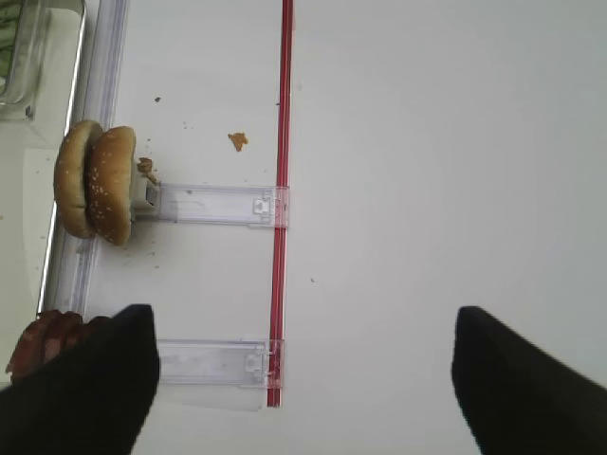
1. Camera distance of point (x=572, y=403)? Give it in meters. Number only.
0.075
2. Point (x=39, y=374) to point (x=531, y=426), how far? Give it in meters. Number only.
0.088
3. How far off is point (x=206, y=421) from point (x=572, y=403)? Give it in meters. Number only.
0.350
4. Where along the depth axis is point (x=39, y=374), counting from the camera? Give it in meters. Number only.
0.084
